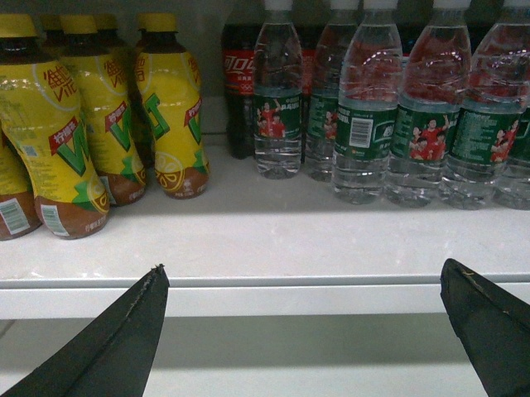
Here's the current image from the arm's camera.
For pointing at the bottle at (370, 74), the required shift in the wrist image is up.
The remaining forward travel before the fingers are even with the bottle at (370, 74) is 28 centimeters.
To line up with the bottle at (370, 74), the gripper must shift right.
